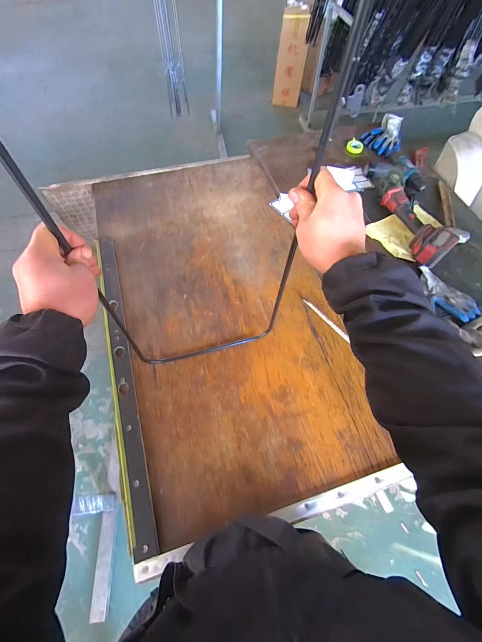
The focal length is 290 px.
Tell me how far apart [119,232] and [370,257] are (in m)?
0.87

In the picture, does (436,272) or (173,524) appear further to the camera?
(436,272)

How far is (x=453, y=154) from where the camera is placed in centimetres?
115.0

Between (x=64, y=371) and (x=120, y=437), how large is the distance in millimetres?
459

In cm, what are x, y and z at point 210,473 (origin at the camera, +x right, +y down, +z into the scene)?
(-6.9, 34.1, 65.7)

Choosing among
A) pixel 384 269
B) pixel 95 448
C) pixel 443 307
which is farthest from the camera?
pixel 95 448

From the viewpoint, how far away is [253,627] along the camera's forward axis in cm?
23.2

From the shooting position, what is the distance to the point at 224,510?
62.7 cm

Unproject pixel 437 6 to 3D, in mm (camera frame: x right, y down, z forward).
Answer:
(1019, -1633, 1522)

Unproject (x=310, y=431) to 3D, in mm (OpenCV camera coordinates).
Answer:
(166, 265, 704)

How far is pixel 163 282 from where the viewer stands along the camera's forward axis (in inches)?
34.99

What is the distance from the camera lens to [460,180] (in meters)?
1.17

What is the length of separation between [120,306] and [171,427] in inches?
14.63

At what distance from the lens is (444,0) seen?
4.920 feet

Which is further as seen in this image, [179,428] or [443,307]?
[443,307]

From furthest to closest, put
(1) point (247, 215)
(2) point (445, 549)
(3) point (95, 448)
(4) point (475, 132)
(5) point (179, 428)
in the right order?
(3) point (95, 448), (4) point (475, 132), (1) point (247, 215), (5) point (179, 428), (2) point (445, 549)

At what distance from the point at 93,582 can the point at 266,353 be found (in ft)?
3.88

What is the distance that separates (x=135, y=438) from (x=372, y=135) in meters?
1.46

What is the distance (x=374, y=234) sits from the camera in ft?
3.34

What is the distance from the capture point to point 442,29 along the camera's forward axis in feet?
5.37

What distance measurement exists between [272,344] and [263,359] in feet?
0.17

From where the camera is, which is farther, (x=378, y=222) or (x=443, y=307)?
(x=378, y=222)

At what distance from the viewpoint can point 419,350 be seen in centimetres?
28.6
